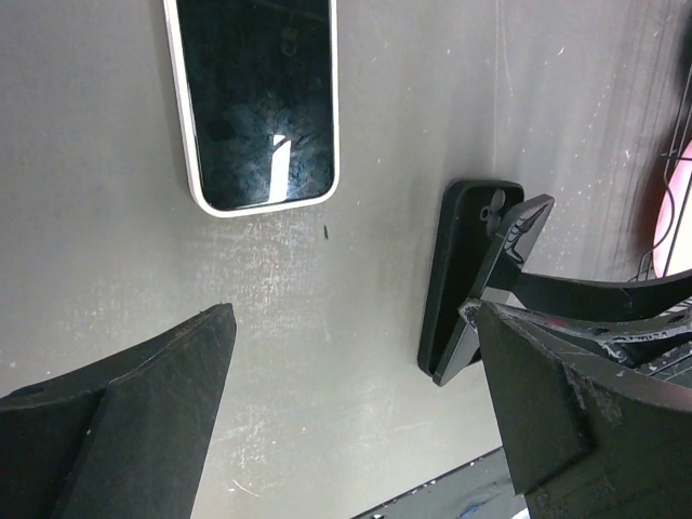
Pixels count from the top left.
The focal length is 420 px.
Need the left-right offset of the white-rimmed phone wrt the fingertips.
43 mm to the left

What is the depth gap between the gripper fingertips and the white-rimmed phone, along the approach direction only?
96 mm

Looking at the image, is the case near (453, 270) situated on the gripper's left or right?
right

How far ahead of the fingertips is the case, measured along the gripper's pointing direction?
106 mm

